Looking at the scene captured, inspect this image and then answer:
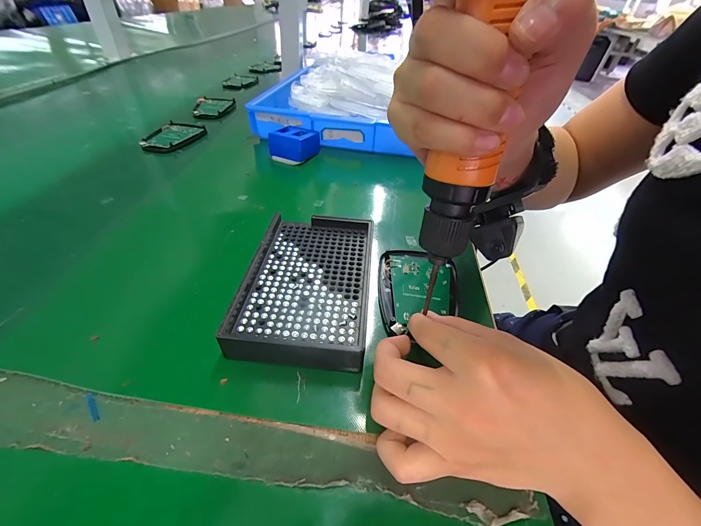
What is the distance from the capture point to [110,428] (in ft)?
0.56

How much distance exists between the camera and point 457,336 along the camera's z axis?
0.509 feet

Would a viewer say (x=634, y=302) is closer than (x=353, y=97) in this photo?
Yes

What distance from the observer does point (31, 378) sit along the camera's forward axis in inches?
7.38

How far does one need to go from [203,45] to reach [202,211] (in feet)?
3.24

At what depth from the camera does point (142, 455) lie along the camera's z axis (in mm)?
160

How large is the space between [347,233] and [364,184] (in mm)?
217

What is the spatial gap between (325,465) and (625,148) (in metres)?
0.34

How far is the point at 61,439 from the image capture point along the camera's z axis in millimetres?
164

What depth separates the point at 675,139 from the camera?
0.18m

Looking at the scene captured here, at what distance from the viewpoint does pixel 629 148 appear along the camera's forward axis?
26.6 cm

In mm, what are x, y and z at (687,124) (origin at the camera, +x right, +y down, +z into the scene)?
(189, -78, 176)

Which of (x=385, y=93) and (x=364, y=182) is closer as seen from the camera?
(x=364, y=182)

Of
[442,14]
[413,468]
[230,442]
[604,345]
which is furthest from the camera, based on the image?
[604,345]

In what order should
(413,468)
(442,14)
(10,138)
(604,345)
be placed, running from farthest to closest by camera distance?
(10,138), (604,345), (413,468), (442,14)

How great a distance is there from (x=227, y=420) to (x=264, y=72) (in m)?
0.88

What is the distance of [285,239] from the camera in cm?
27.4

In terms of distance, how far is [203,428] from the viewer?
0.560 feet

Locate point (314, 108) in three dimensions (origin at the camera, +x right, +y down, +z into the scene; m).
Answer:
(-0.055, -0.240, 0.484)

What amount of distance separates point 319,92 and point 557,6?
479mm

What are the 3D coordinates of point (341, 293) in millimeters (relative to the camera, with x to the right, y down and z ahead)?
(-7, 22, 230)

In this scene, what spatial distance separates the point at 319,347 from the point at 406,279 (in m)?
0.10

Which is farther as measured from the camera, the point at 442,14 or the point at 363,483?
the point at 363,483
